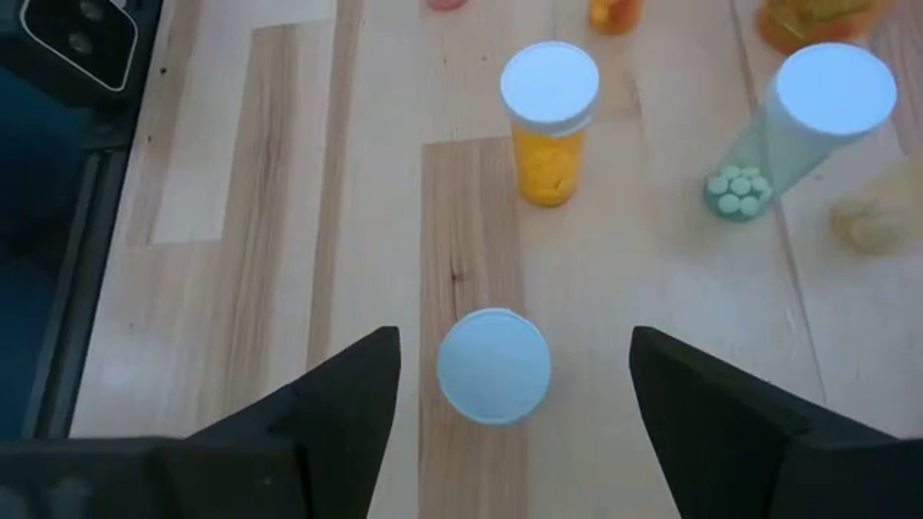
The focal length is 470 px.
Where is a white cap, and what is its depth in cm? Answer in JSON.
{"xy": [550, 78], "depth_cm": 12.7}
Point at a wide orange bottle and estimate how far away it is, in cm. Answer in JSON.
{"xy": [799, 23], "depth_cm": 17.4}
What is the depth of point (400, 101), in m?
0.21
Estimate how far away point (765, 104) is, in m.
0.12
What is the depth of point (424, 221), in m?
0.19
